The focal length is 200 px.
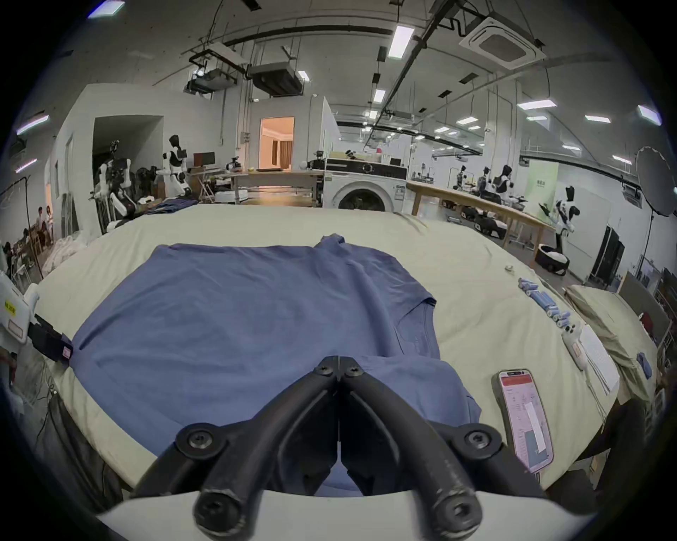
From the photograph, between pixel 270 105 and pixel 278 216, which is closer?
pixel 278 216

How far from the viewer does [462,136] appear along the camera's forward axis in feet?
18.918

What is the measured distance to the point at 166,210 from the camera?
0.796 m

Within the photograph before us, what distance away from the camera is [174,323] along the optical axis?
0.760ft

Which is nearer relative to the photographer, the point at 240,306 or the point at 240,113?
the point at 240,306

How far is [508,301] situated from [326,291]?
0.428 metres

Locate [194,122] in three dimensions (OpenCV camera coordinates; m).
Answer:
(-3.786, -3.902, 3.355)

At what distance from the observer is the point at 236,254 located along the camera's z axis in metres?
0.421

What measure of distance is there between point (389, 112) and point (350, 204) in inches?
312.14

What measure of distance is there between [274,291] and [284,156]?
697.0cm

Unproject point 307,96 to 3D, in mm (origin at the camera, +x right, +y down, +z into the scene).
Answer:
(-924, -5232, 4483)

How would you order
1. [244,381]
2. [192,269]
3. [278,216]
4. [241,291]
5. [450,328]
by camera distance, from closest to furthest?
1. [244,381]
2. [450,328]
3. [241,291]
4. [192,269]
5. [278,216]

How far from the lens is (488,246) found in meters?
0.710

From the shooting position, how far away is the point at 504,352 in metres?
0.233

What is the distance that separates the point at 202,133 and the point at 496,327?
660.2cm

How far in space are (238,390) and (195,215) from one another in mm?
909

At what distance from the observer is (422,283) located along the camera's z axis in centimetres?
40.1

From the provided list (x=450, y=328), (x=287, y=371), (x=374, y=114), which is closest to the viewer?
(x=287, y=371)

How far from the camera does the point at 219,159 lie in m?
4.722

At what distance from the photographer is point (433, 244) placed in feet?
2.056

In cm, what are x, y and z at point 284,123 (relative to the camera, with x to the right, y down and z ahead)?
(-170.5, -464.9, 507.3)

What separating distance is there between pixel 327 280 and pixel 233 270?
19.2 centimetres
